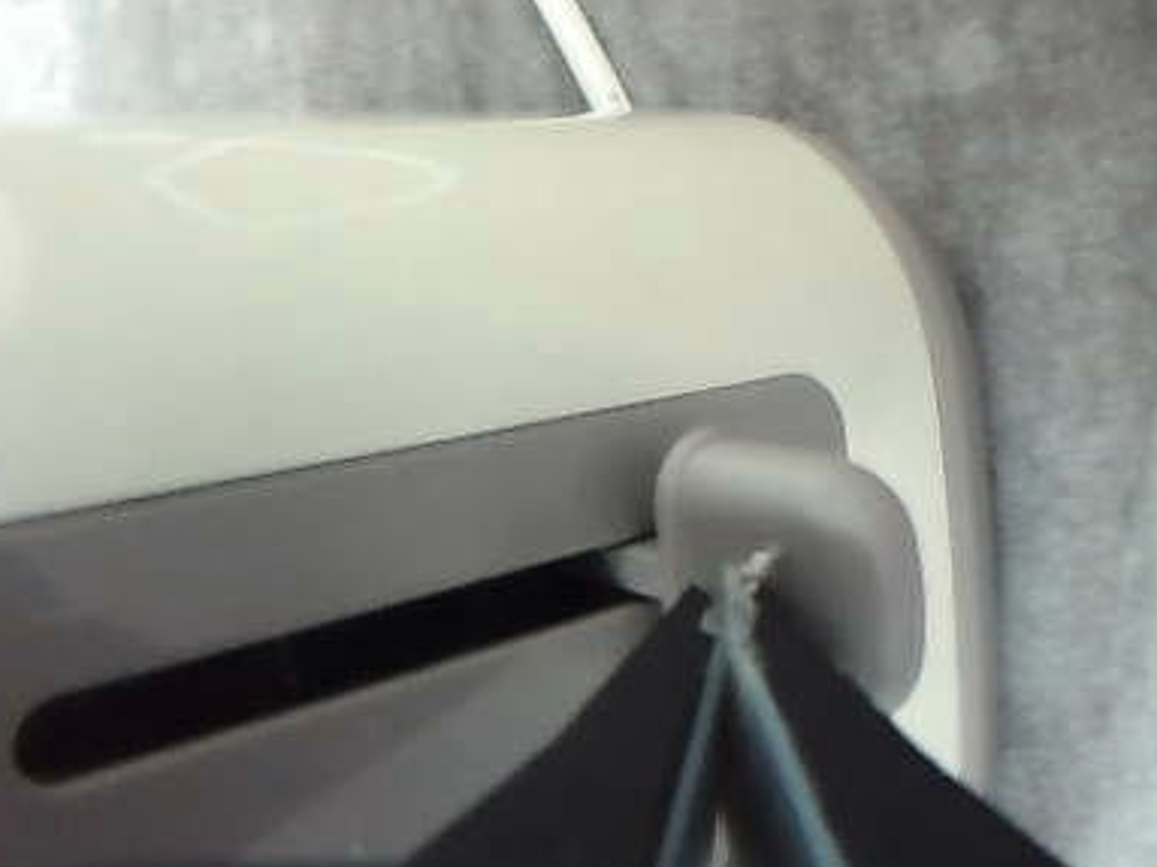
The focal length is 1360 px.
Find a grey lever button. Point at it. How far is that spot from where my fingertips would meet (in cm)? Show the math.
Where the fingertips would meet: at (753, 611), depth ~ 13.4 cm
Grey lever button: at (805, 521), depth ~ 13.4 cm
Forward = object depth - fingertip depth = 13.4 - 13.4 = 0.0 cm
Right of the fingertips ~ 0.5 cm
Down from the fingertips ~ -0.9 cm
Total distance = sqrt(forward**2 + right**2 + down**2) = sqrt(0.0**2 + 0.5**2 + (-0.9)**2) = 1.0 cm
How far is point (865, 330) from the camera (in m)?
0.175
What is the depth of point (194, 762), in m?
0.114
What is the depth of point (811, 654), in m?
0.113
